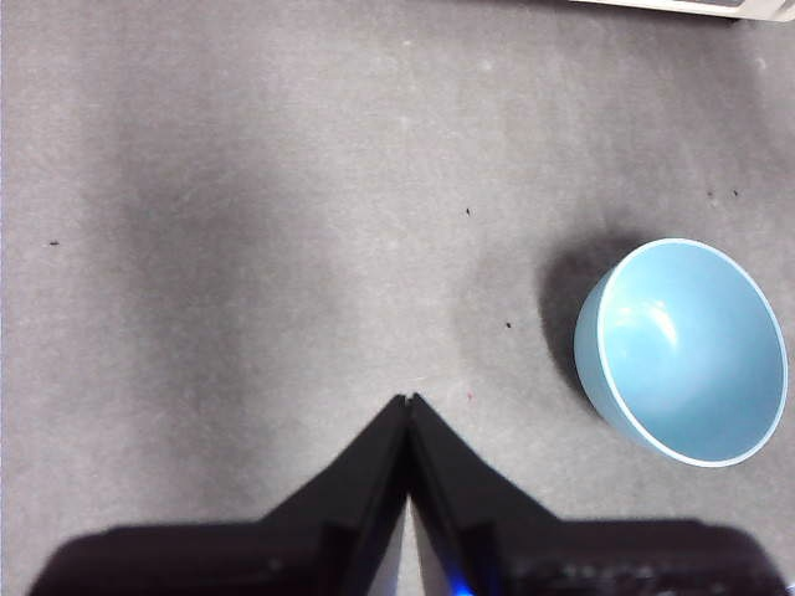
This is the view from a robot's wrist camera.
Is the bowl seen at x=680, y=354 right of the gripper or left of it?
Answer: Right!
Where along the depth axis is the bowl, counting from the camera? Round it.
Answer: The bowl sits about 35 centimetres away.
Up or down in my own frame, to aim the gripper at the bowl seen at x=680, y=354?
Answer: Move the gripper down.
